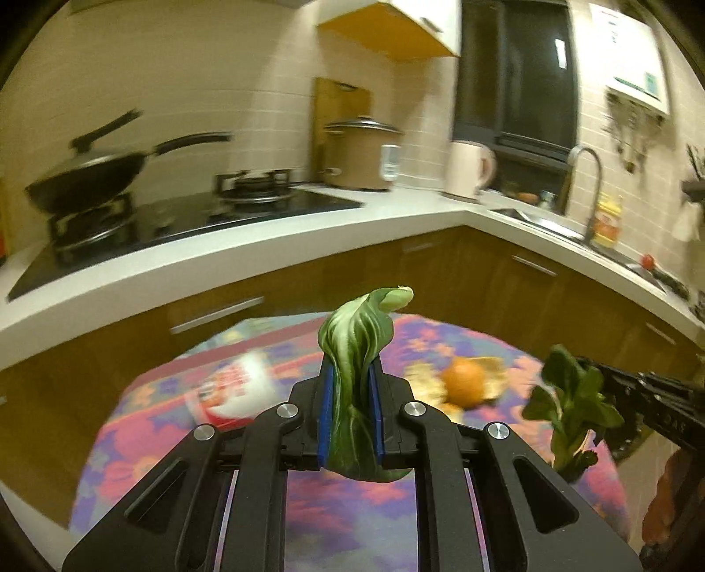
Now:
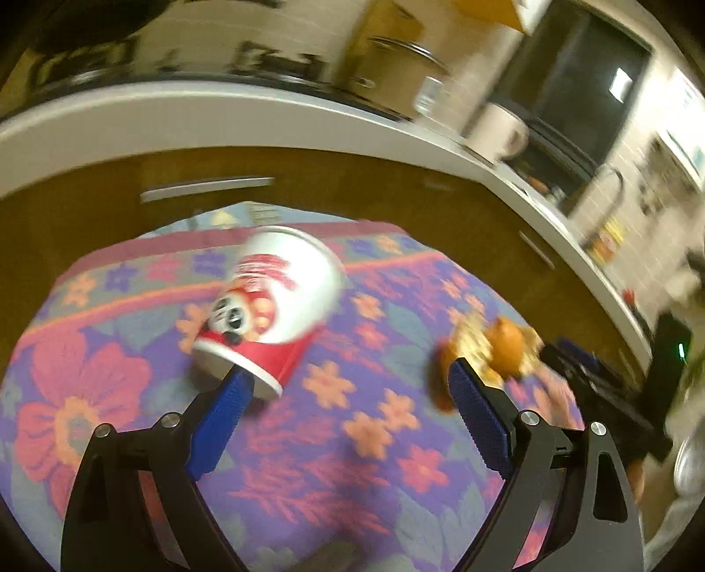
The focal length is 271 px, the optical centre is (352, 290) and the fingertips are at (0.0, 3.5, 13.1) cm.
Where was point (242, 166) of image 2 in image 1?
[238, 293]
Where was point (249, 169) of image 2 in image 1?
[244, 294]
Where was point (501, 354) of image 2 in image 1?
[457, 389]
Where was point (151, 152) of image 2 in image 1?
[163, 304]
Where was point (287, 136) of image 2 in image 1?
[260, 265]
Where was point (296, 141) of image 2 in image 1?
[272, 266]
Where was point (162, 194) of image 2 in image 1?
[185, 326]
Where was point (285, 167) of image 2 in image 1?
[271, 285]
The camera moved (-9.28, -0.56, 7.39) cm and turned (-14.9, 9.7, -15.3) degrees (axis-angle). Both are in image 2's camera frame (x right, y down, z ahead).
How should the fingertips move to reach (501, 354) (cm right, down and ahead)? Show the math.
Same point in image 1: (457, 389)
Lens distortion: too large to triangulate
Depth ≈ 21.6 cm
Right of the camera ≈ 13.6 cm
Down from the camera ≈ 5.9 cm
Offset = (right, down, depth) - fingertips = (13.6, 5.9, 21.6) - (0.0, 3.5, 13.1) = (13.6, 2.4, 8.5) cm
Is that point where the fingertips would close? no
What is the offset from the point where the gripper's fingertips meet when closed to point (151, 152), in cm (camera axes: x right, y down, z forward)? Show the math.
Same point in image 1: (163, 304)
Lens distortion: too large to triangulate
Depth ≈ 15.4 cm
Right of the camera ≈ -16.5 cm
Down from the camera ≈ -11.4 cm
Offset = (right, down, depth) - fingertips = (-16.5, -11.4, 15.4) - (0.0, 3.5, 13.1) = (-16.5, -14.9, 2.3) cm
Is that point where the fingertips would close? no
